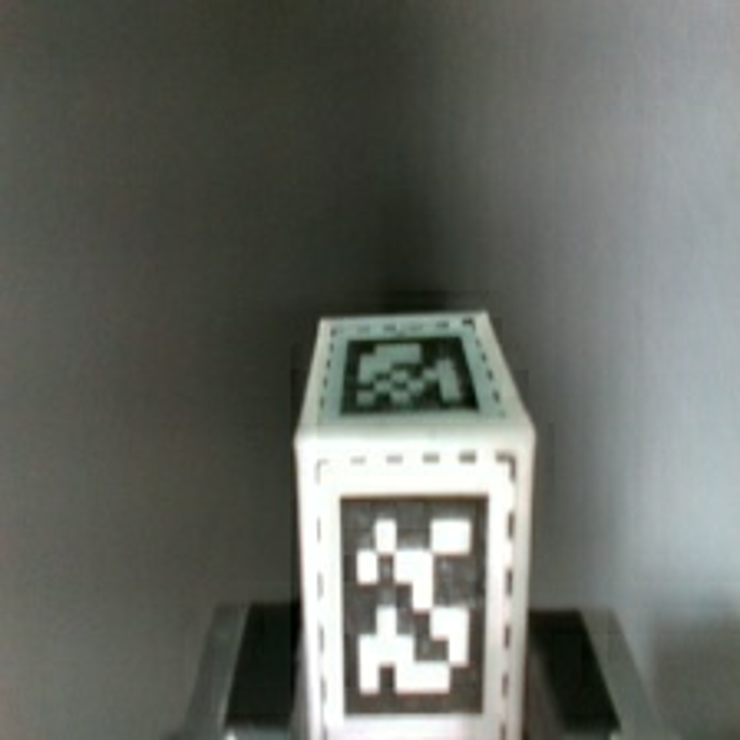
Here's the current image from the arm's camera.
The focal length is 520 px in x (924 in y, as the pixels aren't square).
3D dist the point at 536,206 to the point at 147,163 ... 7.3 cm
the point at 513,450 camera range ... 6.5 cm
depth of the point at 536,206 ... 9.9 cm
camera depth of the point at 407,242 ... 10.0 cm
dist the point at 407,242 to the point at 153,166 ... 4.8 cm
